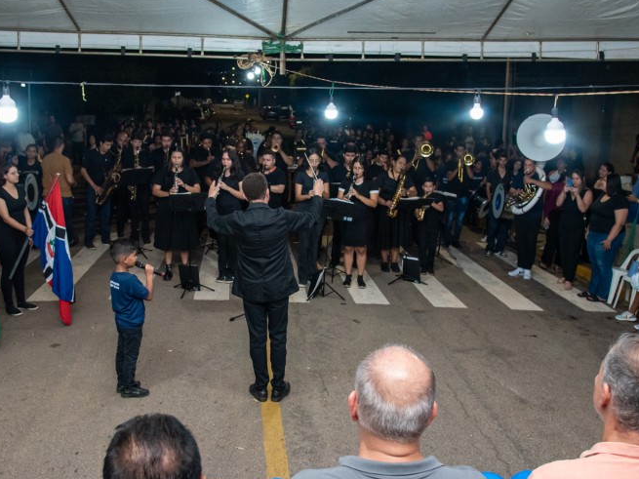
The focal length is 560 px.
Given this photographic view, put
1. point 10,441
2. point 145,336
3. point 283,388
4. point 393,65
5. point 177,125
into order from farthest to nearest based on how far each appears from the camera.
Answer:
point 393,65 > point 177,125 > point 145,336 > point 283,388 > point 10,441

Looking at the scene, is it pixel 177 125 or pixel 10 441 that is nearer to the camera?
pixel 10 441

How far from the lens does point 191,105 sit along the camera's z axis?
1194 inches

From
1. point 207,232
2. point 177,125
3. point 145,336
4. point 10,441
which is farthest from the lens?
point 177,125

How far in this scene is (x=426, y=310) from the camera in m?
8.26

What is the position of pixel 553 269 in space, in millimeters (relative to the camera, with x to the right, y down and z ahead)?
(4437, 568, 11012)

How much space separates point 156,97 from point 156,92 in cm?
42

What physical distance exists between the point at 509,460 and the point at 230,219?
10.1 ft

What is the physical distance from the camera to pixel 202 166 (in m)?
11.1

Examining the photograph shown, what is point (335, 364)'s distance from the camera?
6.31 meters

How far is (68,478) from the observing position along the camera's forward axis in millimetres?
4079

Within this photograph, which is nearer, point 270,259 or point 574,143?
point 270,259

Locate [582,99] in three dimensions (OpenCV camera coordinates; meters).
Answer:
(8.18, -4.37, 17.98)

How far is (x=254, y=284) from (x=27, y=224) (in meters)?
3.74

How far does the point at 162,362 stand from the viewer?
240 inches

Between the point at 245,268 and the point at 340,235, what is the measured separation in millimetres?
4826

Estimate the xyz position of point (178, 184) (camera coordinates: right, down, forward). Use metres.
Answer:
(-2.39, -0.92, 9.28)

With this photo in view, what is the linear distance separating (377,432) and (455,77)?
24086mm

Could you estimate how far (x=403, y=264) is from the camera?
9.59m

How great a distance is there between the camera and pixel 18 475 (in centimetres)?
407

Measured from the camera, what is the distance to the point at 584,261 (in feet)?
36.2

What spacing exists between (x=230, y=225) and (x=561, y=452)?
339 cm

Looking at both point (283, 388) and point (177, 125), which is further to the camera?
point (177, 125)
